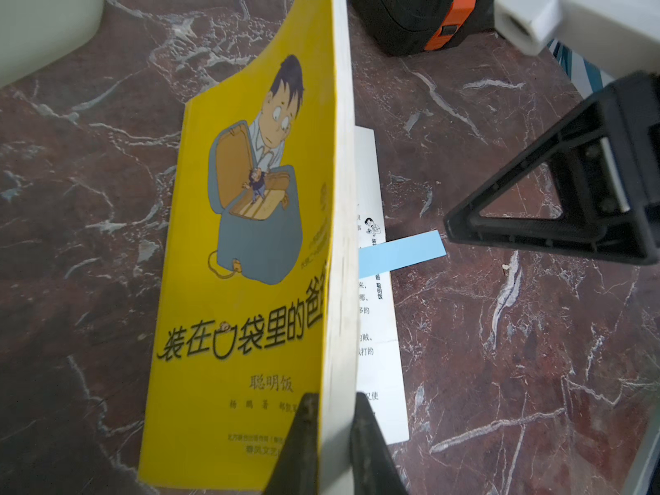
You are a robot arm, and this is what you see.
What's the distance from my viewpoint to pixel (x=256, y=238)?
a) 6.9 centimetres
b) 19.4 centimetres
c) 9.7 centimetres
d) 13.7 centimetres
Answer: d
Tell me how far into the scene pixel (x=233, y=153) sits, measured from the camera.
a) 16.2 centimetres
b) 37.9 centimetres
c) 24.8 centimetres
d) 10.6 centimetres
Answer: a
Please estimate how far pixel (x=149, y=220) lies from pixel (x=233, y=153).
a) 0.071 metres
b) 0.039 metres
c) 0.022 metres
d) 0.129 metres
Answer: a
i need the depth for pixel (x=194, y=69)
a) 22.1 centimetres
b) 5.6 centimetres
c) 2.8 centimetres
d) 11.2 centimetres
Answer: a
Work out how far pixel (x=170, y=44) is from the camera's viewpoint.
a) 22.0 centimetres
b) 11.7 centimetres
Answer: a
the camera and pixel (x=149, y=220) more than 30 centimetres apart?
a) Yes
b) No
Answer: b
